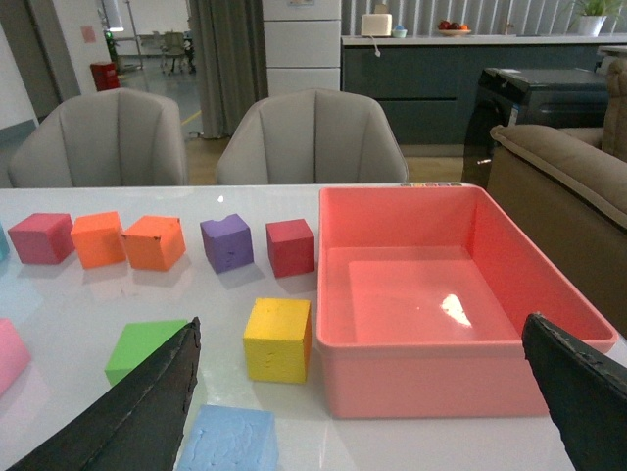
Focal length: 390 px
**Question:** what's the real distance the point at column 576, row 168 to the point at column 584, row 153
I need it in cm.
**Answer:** 7.3 cm

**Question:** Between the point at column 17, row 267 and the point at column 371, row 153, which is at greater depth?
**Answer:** the point at column 371, row 153

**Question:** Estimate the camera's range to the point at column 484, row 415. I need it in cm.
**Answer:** 36.5 cm

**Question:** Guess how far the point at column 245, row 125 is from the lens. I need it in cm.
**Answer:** 99.8 cm

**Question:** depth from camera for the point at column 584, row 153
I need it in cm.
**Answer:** 126.0 cm

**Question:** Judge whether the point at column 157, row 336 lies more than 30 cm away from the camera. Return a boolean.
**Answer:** true

